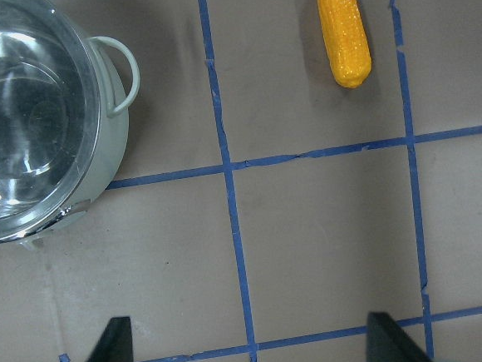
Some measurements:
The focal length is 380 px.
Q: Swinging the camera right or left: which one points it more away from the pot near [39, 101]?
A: right
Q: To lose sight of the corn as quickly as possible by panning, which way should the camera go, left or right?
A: left
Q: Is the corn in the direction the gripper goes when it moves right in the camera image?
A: yes
